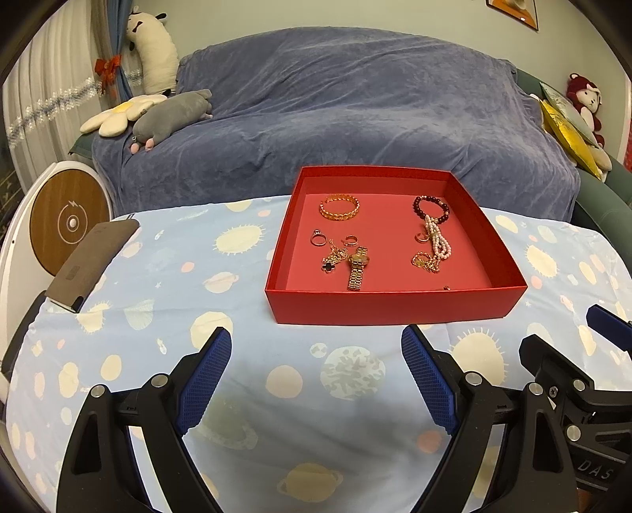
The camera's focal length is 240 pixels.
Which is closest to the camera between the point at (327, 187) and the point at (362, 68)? the point at (327, 187)
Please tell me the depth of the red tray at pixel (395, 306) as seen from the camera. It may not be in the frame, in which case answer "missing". about 0.188 metres
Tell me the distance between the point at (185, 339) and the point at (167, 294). about 0.070 metres
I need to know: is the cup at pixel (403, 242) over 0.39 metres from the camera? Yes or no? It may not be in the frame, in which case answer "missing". missing
